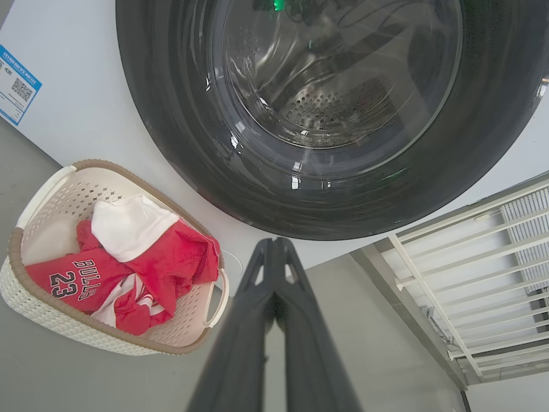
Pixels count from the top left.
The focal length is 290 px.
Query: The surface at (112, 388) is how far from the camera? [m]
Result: 0.428
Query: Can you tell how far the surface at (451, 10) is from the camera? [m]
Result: 0.315
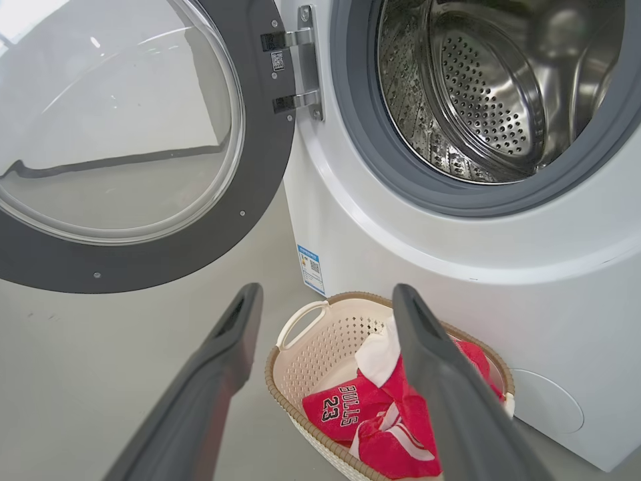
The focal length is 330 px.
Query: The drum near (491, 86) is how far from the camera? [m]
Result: 0.665
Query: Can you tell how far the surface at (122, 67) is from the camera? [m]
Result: 0.363
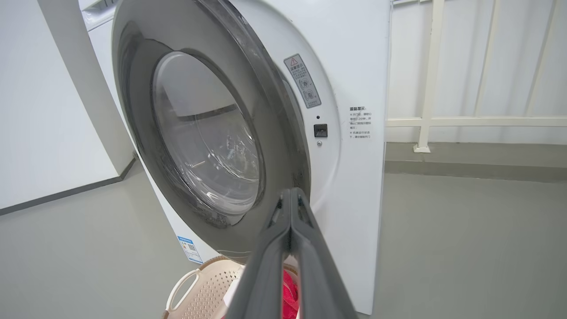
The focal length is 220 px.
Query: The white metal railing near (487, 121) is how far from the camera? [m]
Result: 0.981
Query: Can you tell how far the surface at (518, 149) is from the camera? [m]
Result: 1.014
